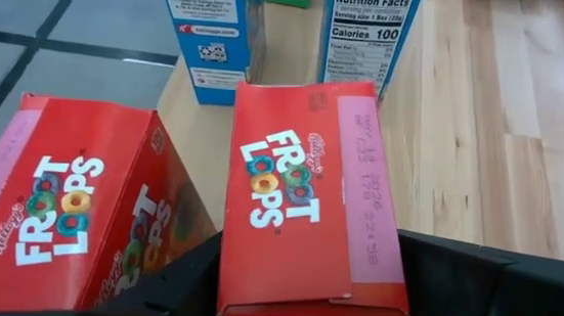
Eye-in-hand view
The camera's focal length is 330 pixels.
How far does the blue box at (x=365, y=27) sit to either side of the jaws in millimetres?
right: 36
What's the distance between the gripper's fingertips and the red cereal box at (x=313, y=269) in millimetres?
34
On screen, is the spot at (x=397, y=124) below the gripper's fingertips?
no
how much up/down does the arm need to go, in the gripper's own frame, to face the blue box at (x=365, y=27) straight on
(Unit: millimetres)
up: 75
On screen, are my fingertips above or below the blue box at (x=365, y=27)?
below
